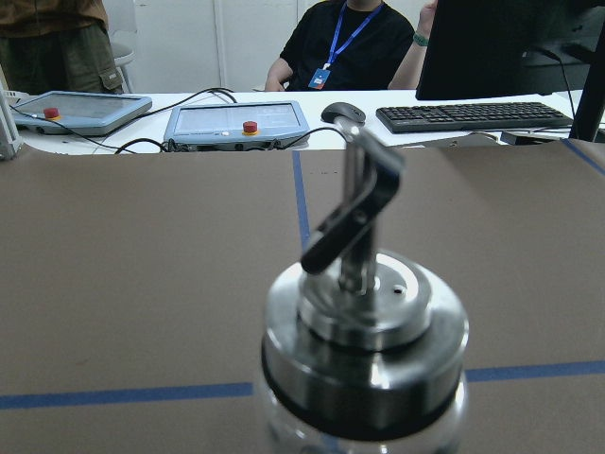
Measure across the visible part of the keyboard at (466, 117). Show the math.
True span ≈ 43.8 cm
Endpoints: (381, 120), (564, 114)
Span in the image = sqrt((564 - 381)^2 + (120 - 114)^2) = 183 px
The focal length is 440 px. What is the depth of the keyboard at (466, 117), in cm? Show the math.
Depth = focal length * true span / span in the image = 440 * 43.8 / 183 = 105.3 cm
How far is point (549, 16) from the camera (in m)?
0.69
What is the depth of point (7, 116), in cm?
55.6
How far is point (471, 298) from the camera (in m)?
0.36
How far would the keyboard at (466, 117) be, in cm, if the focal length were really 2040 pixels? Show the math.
Depth = focal length * true span / span in the image = 2040 * 43.8 / 183 = 488.3 cm
